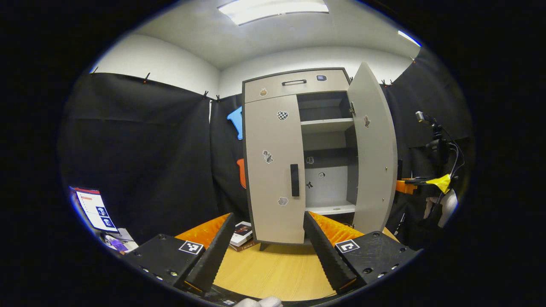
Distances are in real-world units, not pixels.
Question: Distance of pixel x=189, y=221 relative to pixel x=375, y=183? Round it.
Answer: Approximately 118 cm.

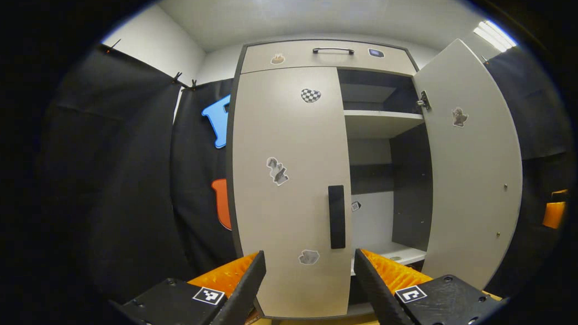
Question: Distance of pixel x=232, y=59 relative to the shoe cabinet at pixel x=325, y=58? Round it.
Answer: Approximately 149 cm.

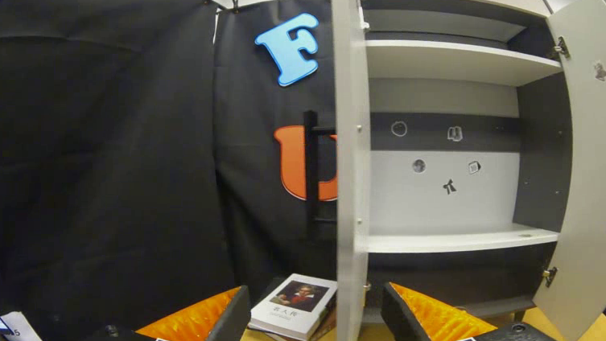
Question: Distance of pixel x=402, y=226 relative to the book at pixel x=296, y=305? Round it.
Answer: Approximately 38 cm.

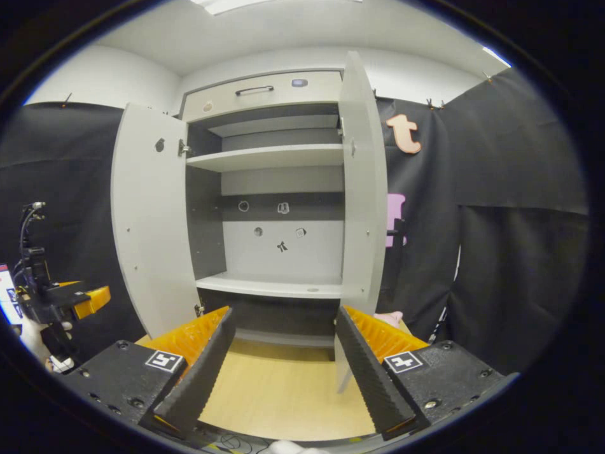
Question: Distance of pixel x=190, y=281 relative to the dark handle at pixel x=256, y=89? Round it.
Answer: Approximately 73 cm.

